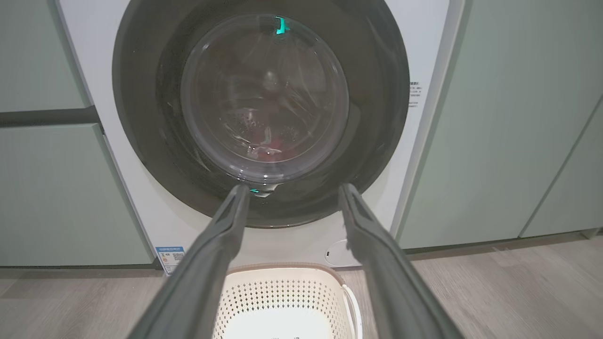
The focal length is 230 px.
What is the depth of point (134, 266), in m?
0.632
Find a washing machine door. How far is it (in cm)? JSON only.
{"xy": [262, 113], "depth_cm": 45.0}
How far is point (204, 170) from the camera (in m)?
0.458
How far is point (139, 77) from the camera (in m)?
0.348
